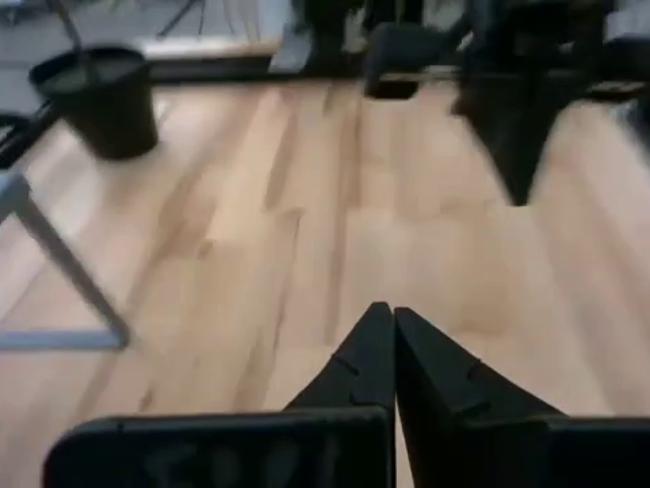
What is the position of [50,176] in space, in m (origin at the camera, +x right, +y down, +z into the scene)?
(-0.313, -0.077, 0.523)

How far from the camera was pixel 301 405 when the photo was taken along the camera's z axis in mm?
61

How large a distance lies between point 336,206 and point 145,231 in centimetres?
18.9

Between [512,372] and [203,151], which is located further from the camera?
[203,151]

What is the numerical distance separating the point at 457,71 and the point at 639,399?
0.250 metres

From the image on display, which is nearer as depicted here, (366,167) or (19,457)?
(19,457)

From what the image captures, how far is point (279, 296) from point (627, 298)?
0.285 m

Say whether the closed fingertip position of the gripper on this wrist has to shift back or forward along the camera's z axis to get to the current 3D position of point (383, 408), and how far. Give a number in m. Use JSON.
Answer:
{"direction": "back", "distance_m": 0.050}

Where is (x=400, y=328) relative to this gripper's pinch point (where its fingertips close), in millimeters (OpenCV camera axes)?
(-3, -3, -19)

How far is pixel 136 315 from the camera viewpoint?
36.4cm

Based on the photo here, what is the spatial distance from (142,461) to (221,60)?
74.8 cm

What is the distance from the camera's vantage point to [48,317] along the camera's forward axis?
14.48 inches

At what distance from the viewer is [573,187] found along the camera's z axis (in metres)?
0.440

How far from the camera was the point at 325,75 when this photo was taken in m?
0.657

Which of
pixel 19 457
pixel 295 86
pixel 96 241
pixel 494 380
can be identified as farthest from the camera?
pixel 295 86

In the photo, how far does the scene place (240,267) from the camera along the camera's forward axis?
395 millimetres

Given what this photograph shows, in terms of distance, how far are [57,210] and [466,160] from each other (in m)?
0.442

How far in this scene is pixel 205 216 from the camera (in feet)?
1.484

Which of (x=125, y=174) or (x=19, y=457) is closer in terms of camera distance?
(x=19, y=457)

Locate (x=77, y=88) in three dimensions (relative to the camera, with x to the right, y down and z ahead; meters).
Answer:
(-0.251, -0.158, 0.465)

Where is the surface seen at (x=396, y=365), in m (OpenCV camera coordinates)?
(0.014, 0.024, 0.086)

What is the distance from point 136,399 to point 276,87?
486 millimetres

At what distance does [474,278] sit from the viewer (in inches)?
14.33

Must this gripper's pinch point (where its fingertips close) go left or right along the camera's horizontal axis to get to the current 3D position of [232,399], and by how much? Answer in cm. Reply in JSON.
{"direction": "left", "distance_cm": 8.2}

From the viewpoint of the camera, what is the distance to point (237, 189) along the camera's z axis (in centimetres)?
48.2

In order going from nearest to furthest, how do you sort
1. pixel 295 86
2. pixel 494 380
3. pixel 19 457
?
pixel 494 380 < pixel 19 457 < pixel 295 86

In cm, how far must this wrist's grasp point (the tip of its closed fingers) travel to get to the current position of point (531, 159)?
19.8
